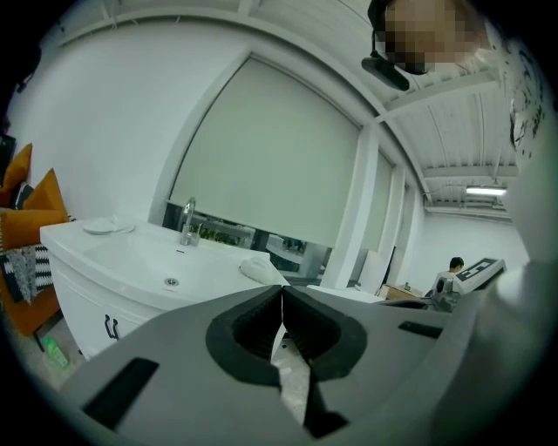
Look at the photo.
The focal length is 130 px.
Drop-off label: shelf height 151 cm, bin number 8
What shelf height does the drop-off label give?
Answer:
The label gives a shelf height of 151 cm.
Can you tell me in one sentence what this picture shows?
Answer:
A fisheye view over a dark gripper shows a white sink cabinet with a metal tap beside large windows with lowered blinds, an orange seat to the left, and people on the right.
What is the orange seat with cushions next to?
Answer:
The orange seat is next to the white sink cabinet.
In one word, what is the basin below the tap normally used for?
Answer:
Washing
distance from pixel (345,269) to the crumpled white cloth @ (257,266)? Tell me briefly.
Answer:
Taking depth into account, pixel (345,269) and the crumpled white cloth @ (257,266) are 997 millimetres apart.
